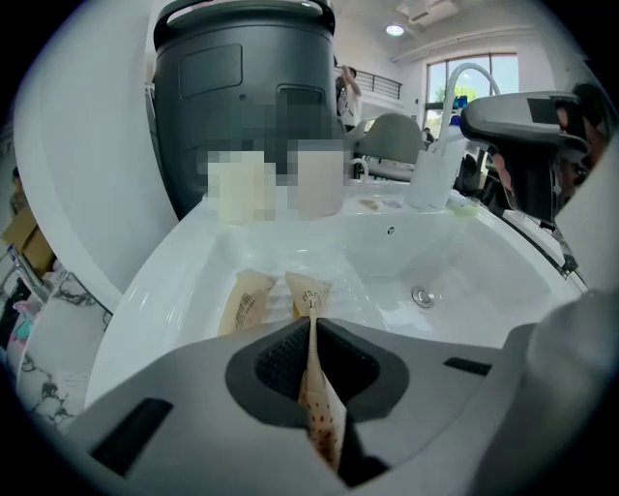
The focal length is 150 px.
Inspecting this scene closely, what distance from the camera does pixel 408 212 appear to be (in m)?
0.253

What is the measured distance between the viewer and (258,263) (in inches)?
8.46

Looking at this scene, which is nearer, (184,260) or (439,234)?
(184,260)

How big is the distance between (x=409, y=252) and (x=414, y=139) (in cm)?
82.1

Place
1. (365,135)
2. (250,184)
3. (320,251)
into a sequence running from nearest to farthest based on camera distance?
(250,184)
(320,251)
(365,135)

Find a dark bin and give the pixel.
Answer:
[243,88]

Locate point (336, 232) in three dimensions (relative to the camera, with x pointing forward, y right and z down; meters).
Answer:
(0.234, 0.040, -0.021)

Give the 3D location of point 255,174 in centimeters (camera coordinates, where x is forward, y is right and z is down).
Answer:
(17.2, -7.2, -9.2)

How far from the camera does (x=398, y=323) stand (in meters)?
0.250

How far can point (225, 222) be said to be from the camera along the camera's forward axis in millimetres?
197

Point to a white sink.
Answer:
[485,280]

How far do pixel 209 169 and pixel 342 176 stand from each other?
17.8 centimetres

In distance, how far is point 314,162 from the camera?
0.173 meters

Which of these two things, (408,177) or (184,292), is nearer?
(184,292)

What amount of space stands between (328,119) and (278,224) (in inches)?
14.28

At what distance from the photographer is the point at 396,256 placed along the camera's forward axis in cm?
28.8

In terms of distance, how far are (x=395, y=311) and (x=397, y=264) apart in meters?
0.102

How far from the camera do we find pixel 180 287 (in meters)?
0.106

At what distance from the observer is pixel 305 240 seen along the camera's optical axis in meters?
0.227

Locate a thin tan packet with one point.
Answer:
(317, 412)
